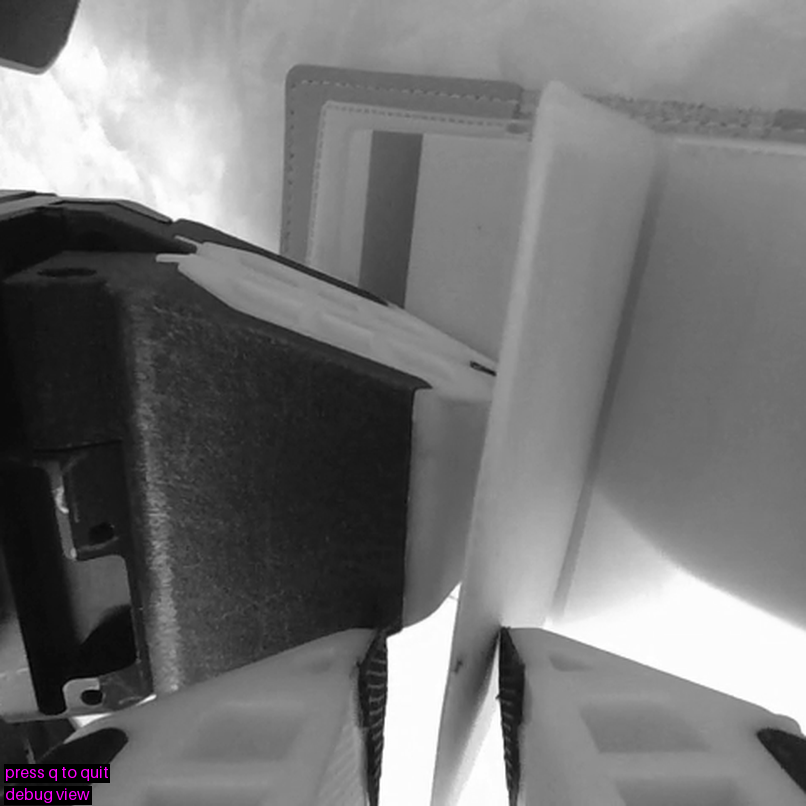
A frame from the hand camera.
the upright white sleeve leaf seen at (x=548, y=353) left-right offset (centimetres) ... right: 1.3
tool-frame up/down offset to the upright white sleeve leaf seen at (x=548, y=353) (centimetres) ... up: 4.3
